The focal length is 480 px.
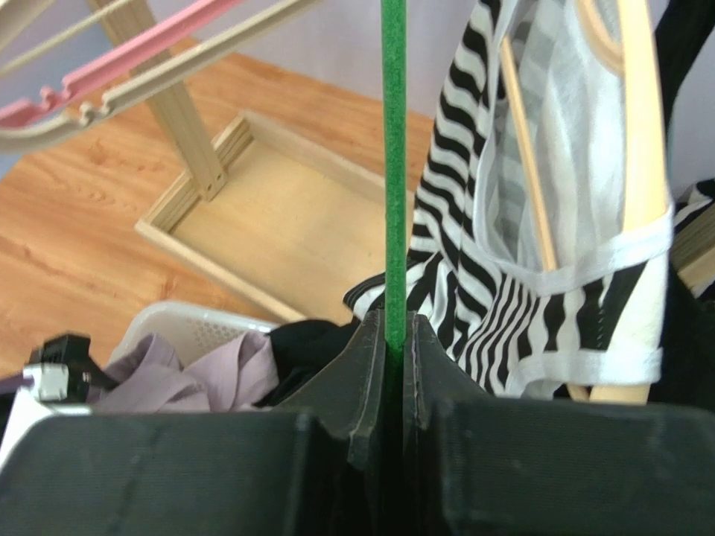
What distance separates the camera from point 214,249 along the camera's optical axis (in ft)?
2.241

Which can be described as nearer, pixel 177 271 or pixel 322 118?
pixel 177 271

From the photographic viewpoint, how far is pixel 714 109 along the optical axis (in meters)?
0.536

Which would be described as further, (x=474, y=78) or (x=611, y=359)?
(x=474, y=78)

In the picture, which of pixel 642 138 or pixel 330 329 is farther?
pixel 330 329

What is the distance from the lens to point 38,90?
79.6 centimetres

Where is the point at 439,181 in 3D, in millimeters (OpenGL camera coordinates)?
(88, 93, -508)

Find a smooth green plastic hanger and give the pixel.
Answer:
[393,167]

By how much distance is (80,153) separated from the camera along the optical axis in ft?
2.501

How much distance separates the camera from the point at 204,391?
493mm

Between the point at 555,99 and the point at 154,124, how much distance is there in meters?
0.686

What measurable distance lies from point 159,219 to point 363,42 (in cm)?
38.1

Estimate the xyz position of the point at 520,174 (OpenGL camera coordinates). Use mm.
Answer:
(107, 61, -307)

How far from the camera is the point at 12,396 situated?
1.150 ft

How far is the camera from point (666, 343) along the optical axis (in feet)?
0.556

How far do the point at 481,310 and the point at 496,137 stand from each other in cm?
19.3

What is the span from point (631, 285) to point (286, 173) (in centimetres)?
61.5

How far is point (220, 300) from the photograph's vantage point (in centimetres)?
65.7
